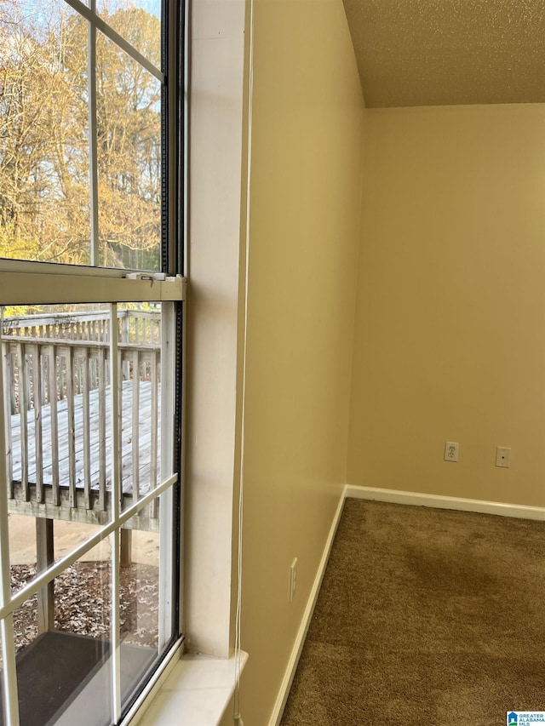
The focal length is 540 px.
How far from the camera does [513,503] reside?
10.1 ft

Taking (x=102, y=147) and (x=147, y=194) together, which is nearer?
(x=102, y=147)

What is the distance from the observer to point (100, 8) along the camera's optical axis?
0.68 meters

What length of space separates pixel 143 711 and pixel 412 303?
258cm

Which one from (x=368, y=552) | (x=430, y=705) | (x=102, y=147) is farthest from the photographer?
(x=368, y=552)

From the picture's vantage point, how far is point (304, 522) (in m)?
1.78

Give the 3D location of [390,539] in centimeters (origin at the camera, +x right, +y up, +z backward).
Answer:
(59, -88, -269)

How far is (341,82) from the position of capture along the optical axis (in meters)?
2.04

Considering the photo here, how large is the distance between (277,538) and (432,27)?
198cm

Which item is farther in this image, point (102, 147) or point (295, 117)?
point (295, 117)

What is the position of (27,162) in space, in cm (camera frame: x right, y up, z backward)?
(-26, 22, -58)

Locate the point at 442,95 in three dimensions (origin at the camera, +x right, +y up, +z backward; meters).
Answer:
(0.87, 1.37, -2.77)

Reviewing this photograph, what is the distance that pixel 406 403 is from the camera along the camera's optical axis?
3145mm

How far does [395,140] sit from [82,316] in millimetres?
2737

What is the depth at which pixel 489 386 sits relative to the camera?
9.98 feet

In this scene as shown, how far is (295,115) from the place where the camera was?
51.6 inches

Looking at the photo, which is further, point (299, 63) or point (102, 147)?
point (299, 63)

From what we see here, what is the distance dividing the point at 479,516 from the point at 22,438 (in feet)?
9.69

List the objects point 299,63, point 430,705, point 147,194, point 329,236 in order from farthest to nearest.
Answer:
point 329,236 → point 430,705 → point 299,63 → point 147,194

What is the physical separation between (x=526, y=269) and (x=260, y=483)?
237 cm

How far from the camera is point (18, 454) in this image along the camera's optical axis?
1.95ft

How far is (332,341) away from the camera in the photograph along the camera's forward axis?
2.29 metres

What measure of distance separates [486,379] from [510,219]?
88cm
